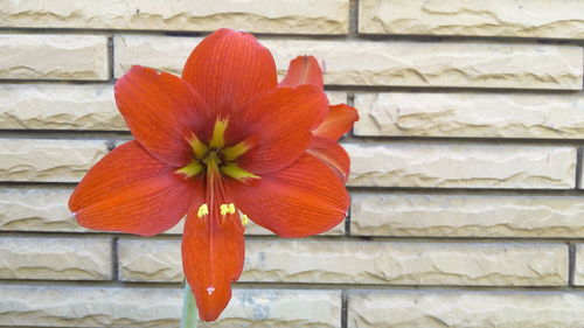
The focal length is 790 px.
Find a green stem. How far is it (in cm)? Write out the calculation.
Pixel: (188, 308)
Edge pixels: (186, 280), (189, 327)
Span in the image = √((189 − 186)² + (327 − 280)²) = 47 px
Physical span ≈ 2.9 cm
Distance from the camera = focal length × physical span ÷ span in the image = 790 × 2.9 ÷ 47 = 48.7 cm
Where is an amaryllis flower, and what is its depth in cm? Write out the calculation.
Pixel: (221, 158)
Edge pixels: (83, 225), (347, 106)
Span in the image = √((347 − 83)² + (225 − 106)²) = 290 px
Physical span ≈ 17.6 cm
Distance from the camera = focal length × physical span ÷ span in the image = 790 × 17.6 ÷ 290 = 47.9 cm
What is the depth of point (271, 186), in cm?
49.3
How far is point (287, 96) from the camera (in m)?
0.478
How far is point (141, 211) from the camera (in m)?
0.458
